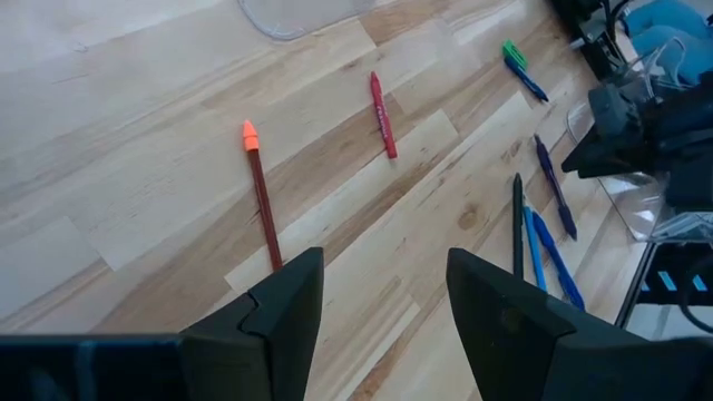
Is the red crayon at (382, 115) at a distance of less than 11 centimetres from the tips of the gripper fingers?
Nope.
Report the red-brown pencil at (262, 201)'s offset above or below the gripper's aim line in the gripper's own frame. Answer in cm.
Down by 3.6 centimetres.
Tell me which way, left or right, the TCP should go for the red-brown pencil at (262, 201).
Left.
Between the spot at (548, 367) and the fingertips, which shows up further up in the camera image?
The fingertips.
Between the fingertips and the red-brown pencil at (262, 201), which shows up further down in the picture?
The fingertips.
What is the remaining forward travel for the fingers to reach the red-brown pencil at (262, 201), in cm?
16.2 centimetres.
